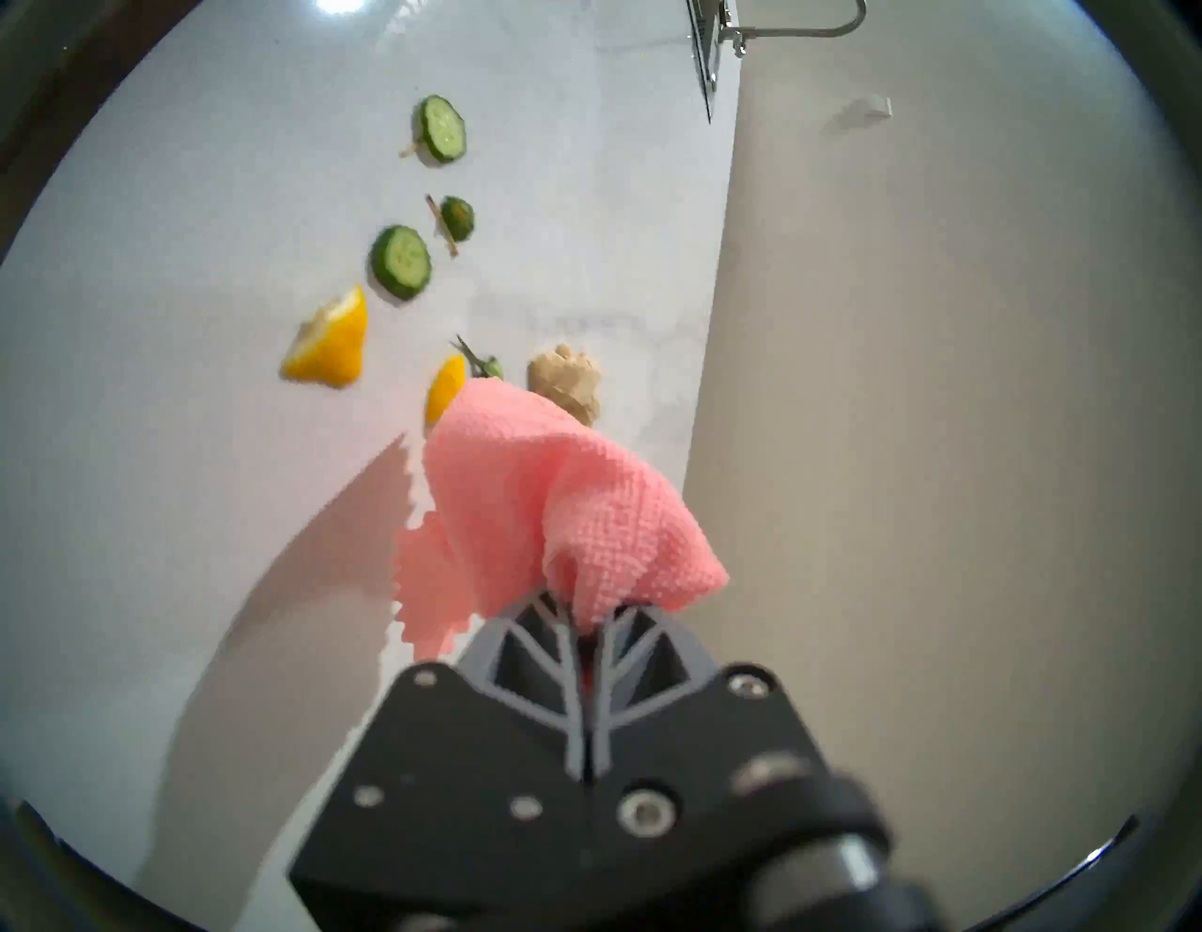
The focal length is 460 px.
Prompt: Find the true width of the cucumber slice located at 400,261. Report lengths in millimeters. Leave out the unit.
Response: 26

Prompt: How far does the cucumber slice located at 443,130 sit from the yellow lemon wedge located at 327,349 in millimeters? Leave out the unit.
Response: 114

